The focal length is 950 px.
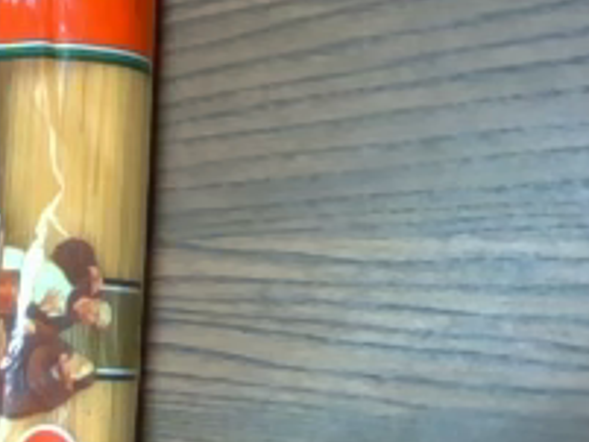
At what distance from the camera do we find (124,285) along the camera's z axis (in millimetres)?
309

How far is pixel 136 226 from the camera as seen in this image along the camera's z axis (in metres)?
0.32

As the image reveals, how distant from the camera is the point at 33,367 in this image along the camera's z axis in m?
0.29

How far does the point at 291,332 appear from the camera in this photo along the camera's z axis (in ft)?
1.05

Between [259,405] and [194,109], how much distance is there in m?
0.10

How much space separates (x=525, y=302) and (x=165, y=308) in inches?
4.49

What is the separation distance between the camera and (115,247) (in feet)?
1.01

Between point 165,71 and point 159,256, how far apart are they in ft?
0.22

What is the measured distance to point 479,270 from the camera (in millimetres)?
310

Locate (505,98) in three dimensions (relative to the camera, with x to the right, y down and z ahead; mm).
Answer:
(63, -38, 317)

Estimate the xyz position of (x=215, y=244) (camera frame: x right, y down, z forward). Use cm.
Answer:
(-2.8, 0.8, 32.9)

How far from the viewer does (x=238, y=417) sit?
0.32 meters

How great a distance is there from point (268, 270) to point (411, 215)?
49mm

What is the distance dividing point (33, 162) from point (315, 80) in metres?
0.10

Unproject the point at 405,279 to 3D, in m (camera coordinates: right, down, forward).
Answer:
(0.033, 0.019, 0.314)

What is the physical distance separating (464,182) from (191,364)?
0.346 feet

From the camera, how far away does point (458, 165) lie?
31.7 centimetres

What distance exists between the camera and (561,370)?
0.987 feet
